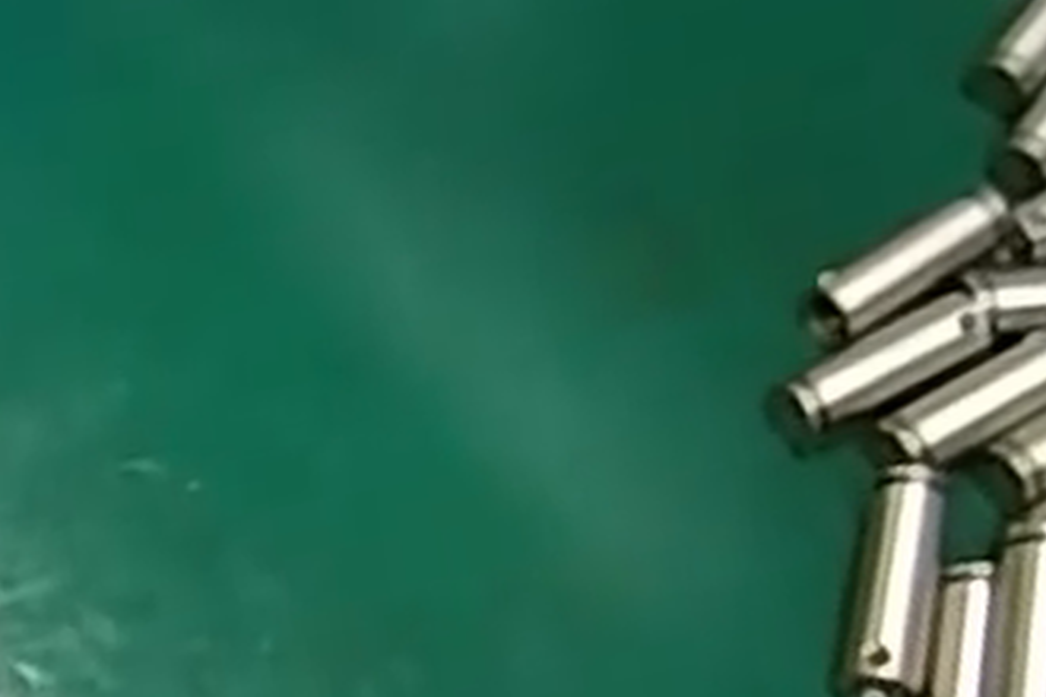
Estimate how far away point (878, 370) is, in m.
0.22
